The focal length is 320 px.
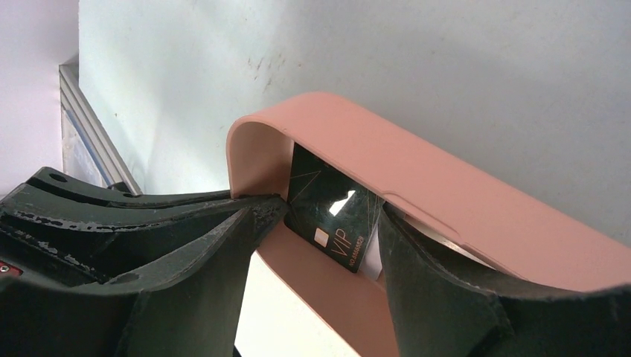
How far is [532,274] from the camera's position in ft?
0.278

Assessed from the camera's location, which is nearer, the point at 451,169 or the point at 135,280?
the point at 135,280

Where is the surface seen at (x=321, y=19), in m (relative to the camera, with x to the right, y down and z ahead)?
(0.002, -0.082, 0.165)

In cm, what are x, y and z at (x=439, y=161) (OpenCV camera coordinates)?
(4.2, -0.6, 11.1)

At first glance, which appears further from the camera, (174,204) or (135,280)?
(174,204)

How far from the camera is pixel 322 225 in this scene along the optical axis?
0.573 feet

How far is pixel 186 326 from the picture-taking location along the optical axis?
2.87 inches

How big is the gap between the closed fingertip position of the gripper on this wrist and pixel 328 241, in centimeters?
3.4

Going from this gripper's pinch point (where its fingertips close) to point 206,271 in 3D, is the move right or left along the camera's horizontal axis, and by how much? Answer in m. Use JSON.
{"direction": "left", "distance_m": 0.028}

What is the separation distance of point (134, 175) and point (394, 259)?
372 mm

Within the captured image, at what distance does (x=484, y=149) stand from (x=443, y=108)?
0.024 meters

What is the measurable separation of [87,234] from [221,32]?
0.154 metres

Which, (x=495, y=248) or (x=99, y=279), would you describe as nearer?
(x=495, y=248)

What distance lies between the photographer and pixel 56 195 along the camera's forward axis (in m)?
0.148

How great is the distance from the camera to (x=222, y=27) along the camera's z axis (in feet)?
0.710

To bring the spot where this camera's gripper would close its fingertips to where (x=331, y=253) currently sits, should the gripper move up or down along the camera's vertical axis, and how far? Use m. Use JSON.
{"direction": "down", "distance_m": 0.025}

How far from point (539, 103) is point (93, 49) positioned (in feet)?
1.465

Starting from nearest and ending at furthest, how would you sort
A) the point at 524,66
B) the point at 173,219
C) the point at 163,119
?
the point at 524,66 < the point at 173,219 < the point at 163,119

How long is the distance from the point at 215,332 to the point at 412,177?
0.077 meters

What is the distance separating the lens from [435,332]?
0.255 feet

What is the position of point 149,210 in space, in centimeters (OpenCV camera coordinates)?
(-8.4, 1.6, 15.9)

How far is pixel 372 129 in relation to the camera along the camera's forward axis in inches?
4.77

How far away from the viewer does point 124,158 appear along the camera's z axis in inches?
15.60

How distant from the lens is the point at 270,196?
0.602 ft

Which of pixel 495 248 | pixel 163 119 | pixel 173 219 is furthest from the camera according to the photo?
pixel 163 119

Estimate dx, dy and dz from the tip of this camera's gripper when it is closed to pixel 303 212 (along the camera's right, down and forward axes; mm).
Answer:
(-6, 2, 29)

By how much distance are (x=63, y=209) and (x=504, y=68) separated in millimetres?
186
